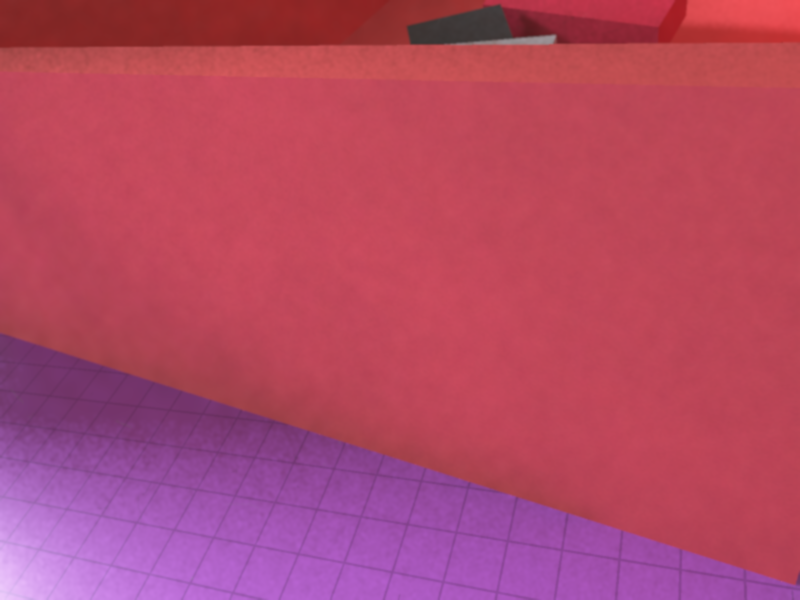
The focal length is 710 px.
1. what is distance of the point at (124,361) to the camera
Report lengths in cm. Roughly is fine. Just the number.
26
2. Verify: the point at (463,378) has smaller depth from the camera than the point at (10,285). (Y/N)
Y
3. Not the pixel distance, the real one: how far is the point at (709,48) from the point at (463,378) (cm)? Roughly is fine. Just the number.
9
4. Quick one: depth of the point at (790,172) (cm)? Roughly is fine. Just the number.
10
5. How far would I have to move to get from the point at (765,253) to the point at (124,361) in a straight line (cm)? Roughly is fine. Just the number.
22
